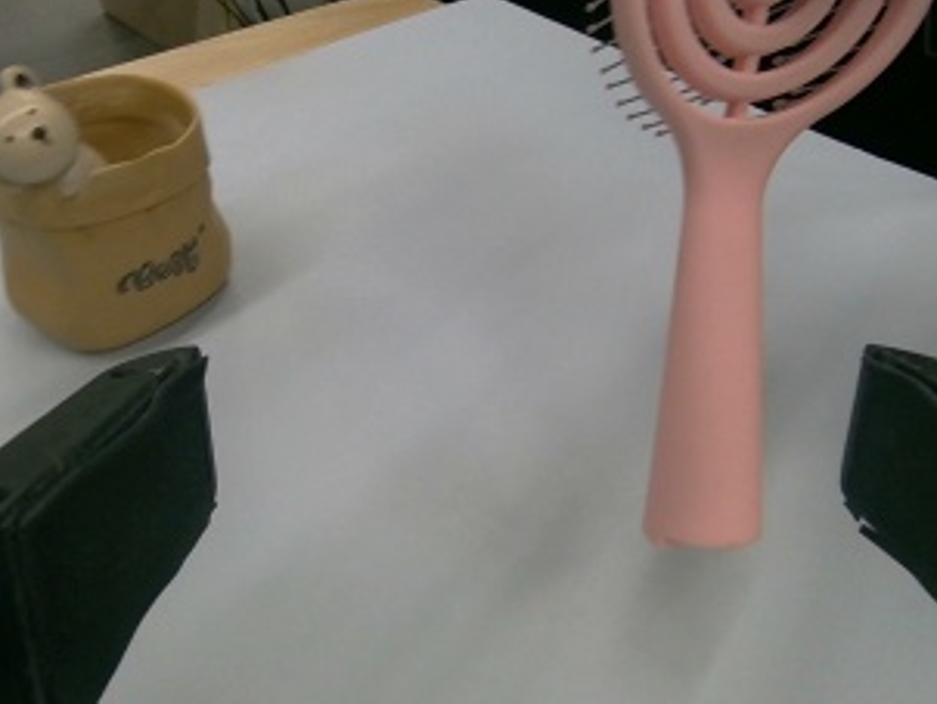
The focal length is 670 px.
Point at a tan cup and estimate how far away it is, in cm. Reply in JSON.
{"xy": [116, 249], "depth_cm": 23.2}
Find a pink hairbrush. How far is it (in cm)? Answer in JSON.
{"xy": [755, 38], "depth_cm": 14.4}
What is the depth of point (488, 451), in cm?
24.7
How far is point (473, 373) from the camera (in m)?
0.273
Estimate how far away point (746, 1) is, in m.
0.143
